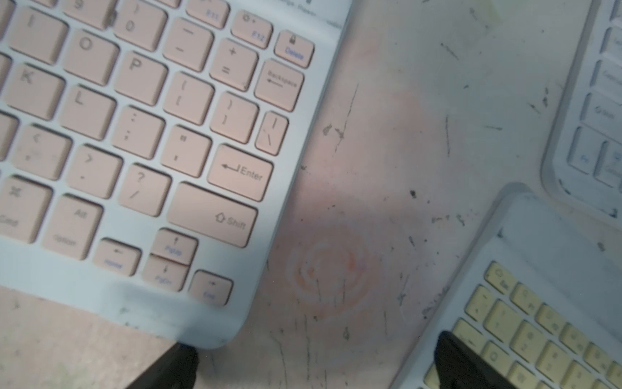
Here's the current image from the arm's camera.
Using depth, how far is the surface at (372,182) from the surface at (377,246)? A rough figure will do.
1 inch
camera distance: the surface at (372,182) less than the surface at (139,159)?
no
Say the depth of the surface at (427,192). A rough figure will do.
4 inches
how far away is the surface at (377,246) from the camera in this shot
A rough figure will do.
4 inches
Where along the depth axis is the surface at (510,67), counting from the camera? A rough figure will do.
5 inches
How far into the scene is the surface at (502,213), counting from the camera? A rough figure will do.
5 inches
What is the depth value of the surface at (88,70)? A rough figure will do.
3 inches
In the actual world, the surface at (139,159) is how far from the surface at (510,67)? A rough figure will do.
7 inches
